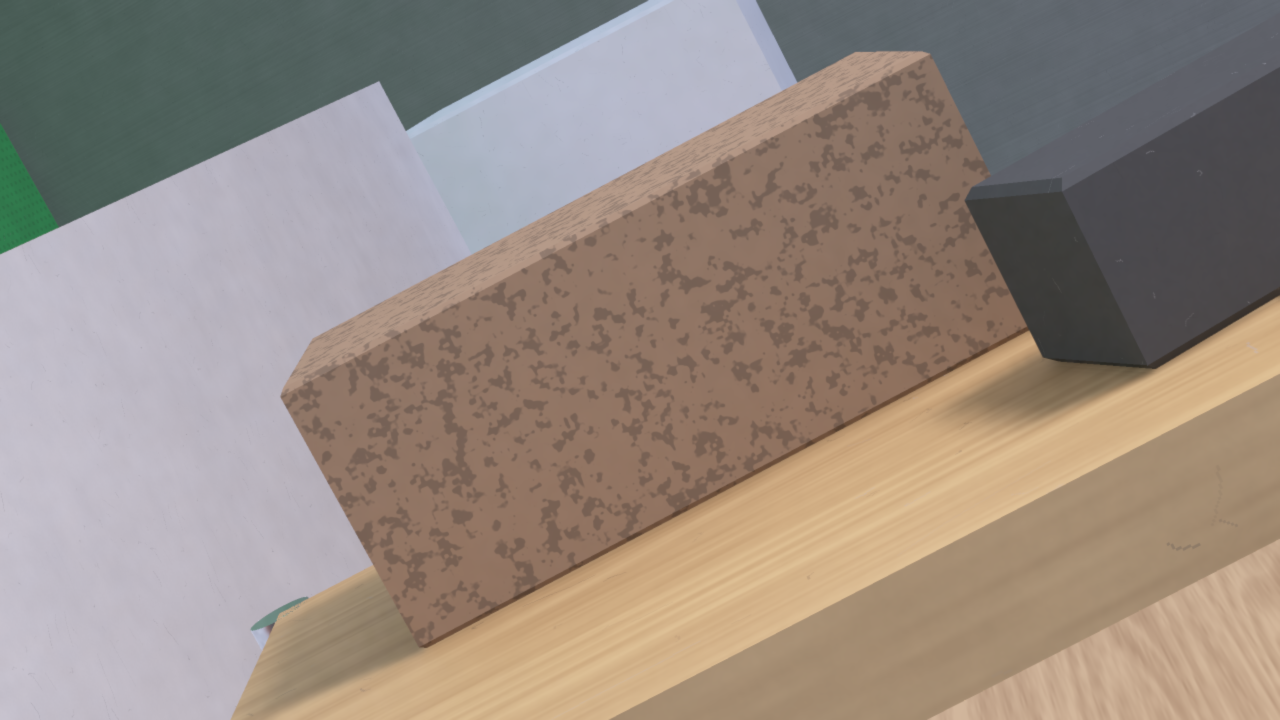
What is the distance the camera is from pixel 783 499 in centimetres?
29.9

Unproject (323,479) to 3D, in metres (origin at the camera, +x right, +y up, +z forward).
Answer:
(-0.178, -0.067, 1.340)

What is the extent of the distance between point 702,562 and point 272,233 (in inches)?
48.08

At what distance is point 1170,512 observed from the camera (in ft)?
0.806

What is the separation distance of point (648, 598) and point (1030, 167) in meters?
0.069

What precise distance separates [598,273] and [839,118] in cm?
3.8

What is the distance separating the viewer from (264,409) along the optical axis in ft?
4.261

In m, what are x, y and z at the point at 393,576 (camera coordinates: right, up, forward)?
(-0.033, -0.029, 0.317)

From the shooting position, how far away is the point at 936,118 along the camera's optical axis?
1.031ft

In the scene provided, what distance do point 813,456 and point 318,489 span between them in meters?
1.031

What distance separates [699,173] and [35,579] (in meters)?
0.666

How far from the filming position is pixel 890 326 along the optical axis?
31.8cm

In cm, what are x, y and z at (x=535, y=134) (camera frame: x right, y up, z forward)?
(-9.3, 20.0, 211.2)

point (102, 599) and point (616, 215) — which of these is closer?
point (616, 215)

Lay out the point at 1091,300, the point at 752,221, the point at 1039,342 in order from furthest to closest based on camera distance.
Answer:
the point at 752,221 → the point at 1039,342 → the point at 1091,300

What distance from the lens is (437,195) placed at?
2.034 m

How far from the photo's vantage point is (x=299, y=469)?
1307 millimetres

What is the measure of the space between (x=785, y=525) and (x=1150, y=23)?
3634 mm

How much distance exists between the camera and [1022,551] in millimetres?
246

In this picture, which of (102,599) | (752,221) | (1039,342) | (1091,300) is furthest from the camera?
(102,599)

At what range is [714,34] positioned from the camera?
2086 mm

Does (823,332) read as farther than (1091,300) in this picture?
Yes
